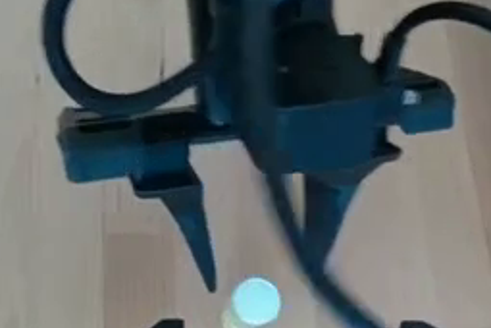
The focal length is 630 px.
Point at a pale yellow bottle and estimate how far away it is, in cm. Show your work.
Location: (255, 307)
Edges: (238, 284), (260, 327)
Size in pixels = sqrt((260 - 238)^2 + (327 - 284)^2) = 48 px
Actual size ≈ 2.8 cm
Depth = focal length * actual size / size in pixels = 630 * 2.8 / 48 = 36.8 cm
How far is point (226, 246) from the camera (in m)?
0.433
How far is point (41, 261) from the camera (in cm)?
40.8
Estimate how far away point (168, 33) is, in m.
0.475
